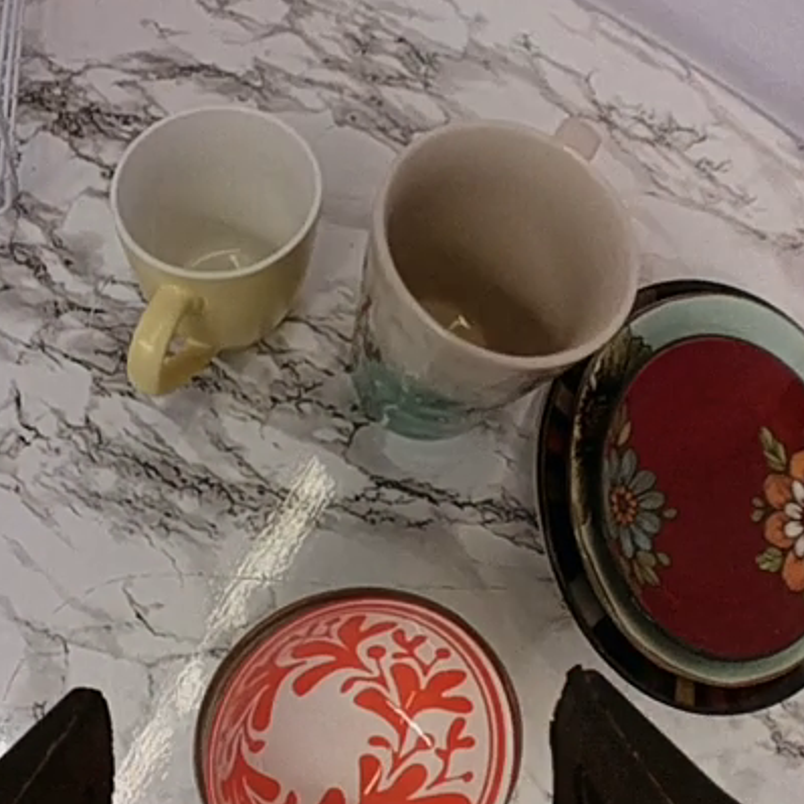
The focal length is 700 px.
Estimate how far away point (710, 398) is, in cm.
30.7
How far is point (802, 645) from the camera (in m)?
0.264
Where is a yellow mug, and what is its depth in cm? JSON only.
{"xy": [213, 196], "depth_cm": 30.3}
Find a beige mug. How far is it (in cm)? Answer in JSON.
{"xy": [501, 265], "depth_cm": 28.8}
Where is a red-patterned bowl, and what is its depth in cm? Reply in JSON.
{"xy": [362, 722], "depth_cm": 22.4}
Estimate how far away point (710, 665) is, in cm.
26.1
